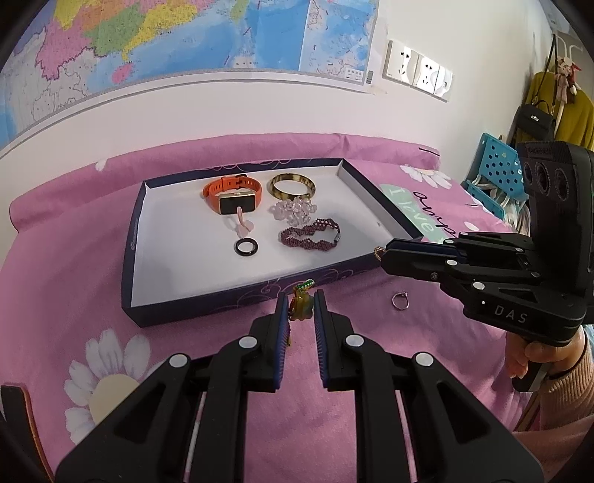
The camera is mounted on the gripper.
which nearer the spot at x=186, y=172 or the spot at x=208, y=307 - the spot at x=208, y=307
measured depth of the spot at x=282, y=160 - 31 cm
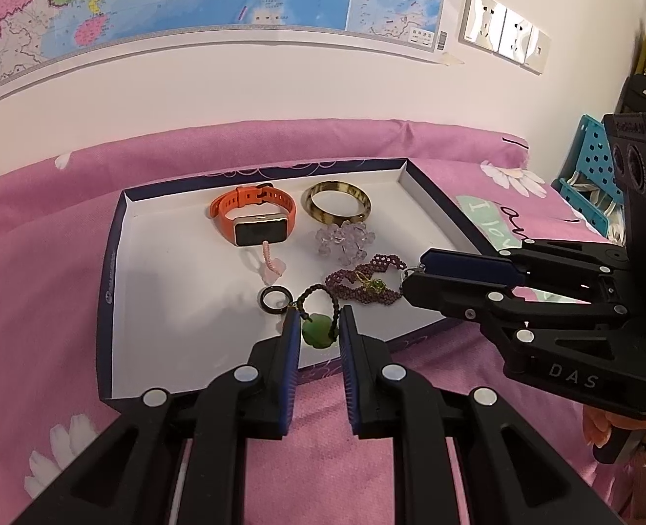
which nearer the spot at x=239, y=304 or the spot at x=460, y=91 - the spot at x=239, y=304
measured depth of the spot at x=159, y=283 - 20 cm
